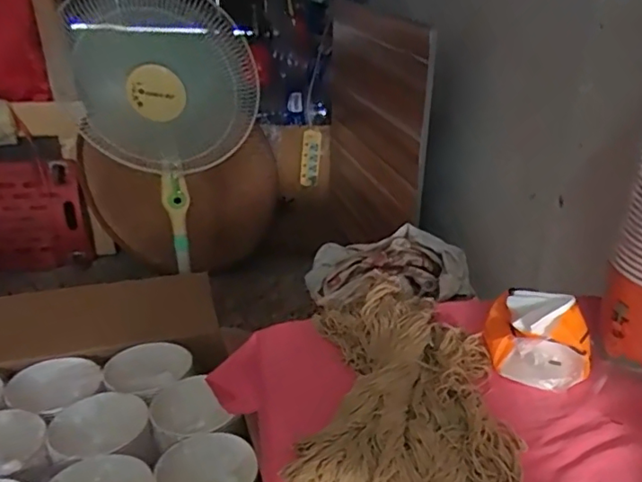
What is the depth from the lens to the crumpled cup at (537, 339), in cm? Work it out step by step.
Opposite edges: (483, 338), (590, 338)
True size across the view ≈ 13.6 cm
Size in pixels = 590 - 483 = 107 px
Focal length ≈ 570 px
Distance from the camera = focal length × true size / size in pixels = 570 × 13.6 / 107 = 72.4 cm
